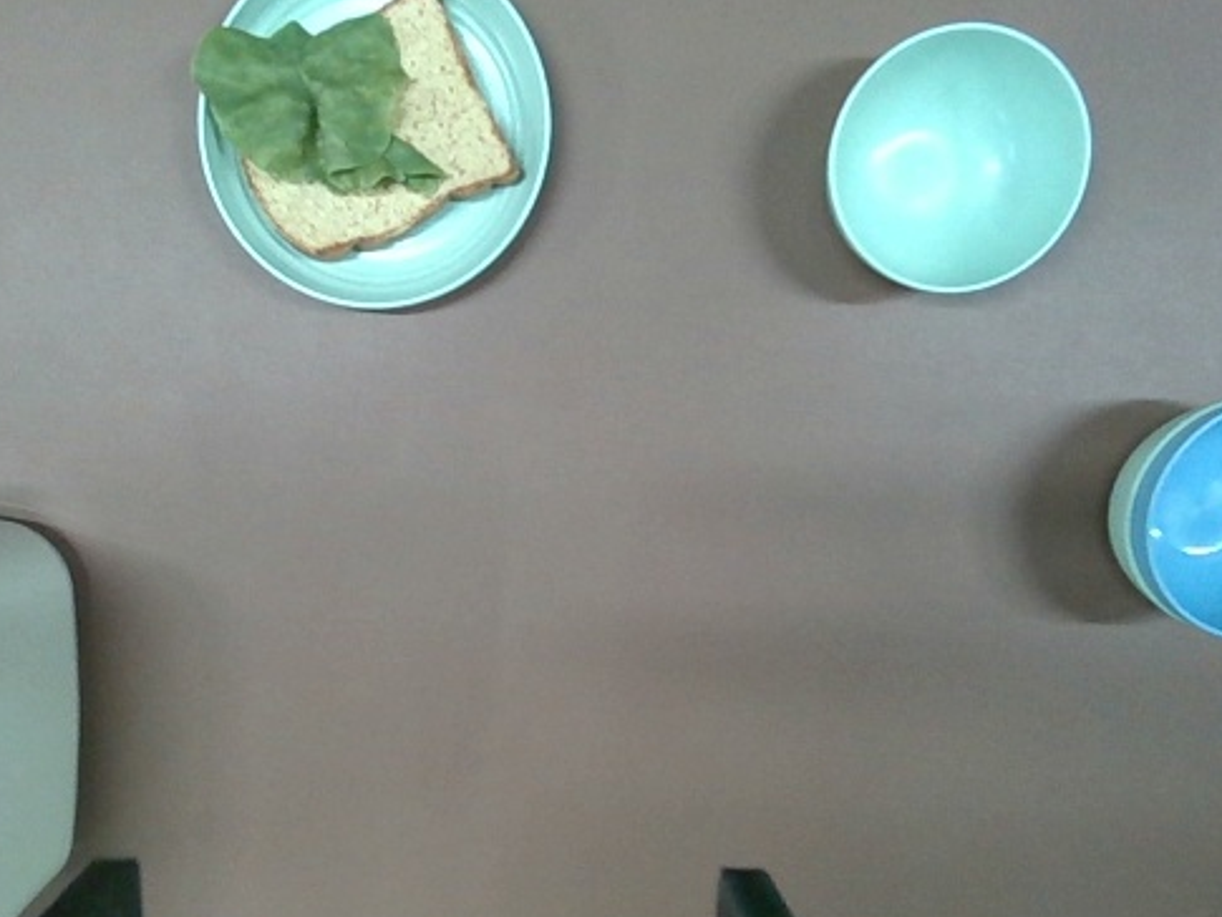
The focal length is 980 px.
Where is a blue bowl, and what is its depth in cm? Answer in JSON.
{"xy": [1203, 492], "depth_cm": 56.4}
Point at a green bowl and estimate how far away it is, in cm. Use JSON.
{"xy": [956, 175], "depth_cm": 54.9}
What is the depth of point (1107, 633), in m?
0.599
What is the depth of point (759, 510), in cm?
59.6
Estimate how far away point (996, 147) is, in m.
0.536
